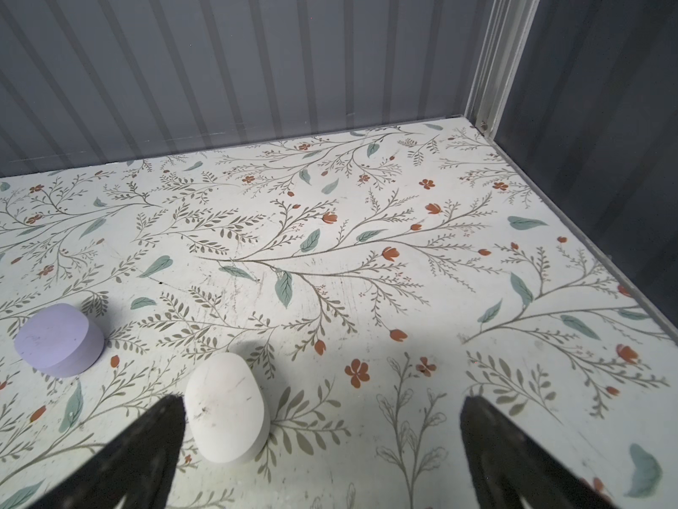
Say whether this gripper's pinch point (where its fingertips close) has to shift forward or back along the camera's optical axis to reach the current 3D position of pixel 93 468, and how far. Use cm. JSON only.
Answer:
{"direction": "back", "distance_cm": 3.3}

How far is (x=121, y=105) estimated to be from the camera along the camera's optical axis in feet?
1.246

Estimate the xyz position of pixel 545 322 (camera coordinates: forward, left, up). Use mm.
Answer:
(213, -147, -45)

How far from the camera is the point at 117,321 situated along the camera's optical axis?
0.715 ft

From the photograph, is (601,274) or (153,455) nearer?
(153,455)

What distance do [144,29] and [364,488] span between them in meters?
0.477

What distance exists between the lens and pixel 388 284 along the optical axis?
237mm

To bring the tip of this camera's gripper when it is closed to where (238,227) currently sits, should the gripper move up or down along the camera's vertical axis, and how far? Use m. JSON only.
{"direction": "up", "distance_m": 0.075}

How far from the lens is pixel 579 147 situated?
0.332 m

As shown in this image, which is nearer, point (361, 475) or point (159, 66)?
point (361, 475)

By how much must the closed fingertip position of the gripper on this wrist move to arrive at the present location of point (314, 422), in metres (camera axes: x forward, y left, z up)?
(0.076, 0.011, -0.045)

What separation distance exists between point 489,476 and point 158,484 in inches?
3.76

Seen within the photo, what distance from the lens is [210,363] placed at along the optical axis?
0.171 metres

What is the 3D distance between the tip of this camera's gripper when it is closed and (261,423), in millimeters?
74

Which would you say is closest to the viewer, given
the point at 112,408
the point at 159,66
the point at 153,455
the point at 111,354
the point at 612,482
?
the point at 153,455

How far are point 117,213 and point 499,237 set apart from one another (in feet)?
1.302

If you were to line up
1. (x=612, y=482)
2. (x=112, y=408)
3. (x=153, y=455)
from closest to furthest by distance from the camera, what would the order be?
(x=153, y=455) < (x=612, y=482) < (x=112, y=408)

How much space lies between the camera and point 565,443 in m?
0.165

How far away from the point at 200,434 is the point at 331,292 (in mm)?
124

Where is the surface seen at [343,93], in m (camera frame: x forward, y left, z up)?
(0.410, -0.005, 0.216)

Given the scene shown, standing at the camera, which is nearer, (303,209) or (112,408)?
(112,408)

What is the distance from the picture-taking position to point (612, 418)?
173 millimetres

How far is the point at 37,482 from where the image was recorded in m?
0.155

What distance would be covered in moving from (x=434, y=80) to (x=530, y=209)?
0.234 m

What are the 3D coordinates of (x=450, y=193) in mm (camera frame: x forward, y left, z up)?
(312, -119, 62)

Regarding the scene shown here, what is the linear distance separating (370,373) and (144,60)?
1.433ft

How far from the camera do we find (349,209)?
30.0 centimetres
